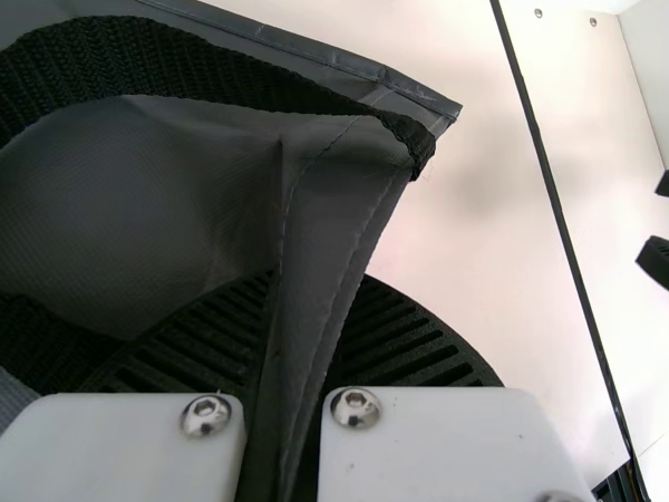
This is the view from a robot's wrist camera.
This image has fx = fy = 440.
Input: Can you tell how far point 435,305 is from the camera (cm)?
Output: approximately 42.1 centimeters
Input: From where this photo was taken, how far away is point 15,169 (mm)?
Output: approximately 213 millimeters
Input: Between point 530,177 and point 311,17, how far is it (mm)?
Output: approximately 313 millimeters
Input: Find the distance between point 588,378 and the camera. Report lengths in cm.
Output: approximately 50.5 centimeters
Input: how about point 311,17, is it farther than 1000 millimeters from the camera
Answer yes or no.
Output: no
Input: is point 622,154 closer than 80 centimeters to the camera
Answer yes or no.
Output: yes
